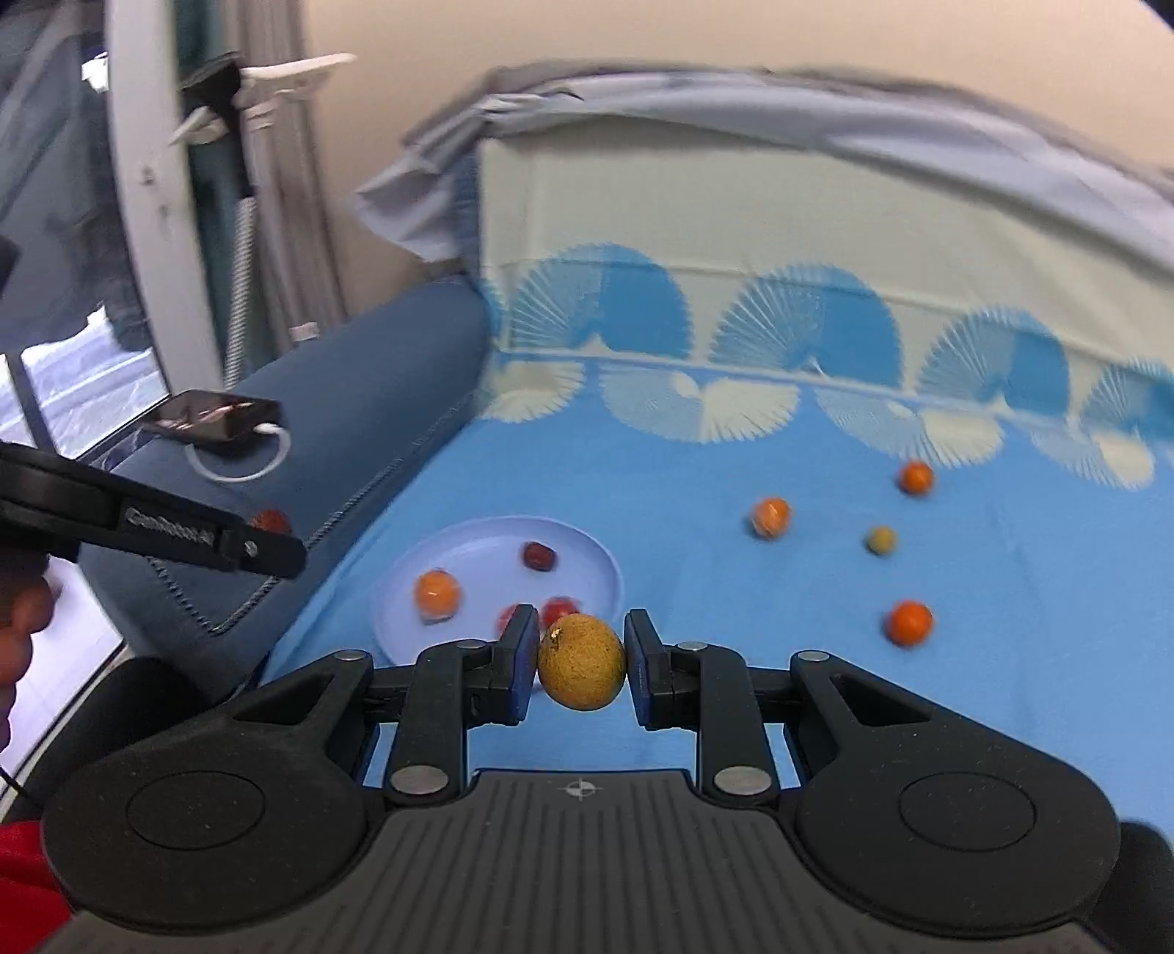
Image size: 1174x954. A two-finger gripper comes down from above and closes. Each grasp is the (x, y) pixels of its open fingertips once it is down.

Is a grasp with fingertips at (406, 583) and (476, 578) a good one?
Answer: No

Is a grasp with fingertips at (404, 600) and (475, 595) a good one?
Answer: Yes

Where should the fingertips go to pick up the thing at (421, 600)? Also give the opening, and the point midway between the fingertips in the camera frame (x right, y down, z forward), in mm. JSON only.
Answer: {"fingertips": [[405, 611], [473, 594]], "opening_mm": 59, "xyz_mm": [-119, 91, 435]}

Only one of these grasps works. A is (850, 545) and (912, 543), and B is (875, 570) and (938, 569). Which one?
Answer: A

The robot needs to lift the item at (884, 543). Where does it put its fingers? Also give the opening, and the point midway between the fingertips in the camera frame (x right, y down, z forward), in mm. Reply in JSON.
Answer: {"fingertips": [[857, 554], [904, 534]], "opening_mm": 63, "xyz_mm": [277, 48, 455]}

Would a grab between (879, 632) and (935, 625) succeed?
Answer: Yes

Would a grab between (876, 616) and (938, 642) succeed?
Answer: Yes

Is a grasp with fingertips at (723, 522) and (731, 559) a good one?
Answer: No

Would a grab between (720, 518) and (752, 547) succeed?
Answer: No

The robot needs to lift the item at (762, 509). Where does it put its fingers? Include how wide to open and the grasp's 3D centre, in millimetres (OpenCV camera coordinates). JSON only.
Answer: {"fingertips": [[740, 521], [798, 528]], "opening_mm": 56, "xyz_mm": [175, 31, 497]}

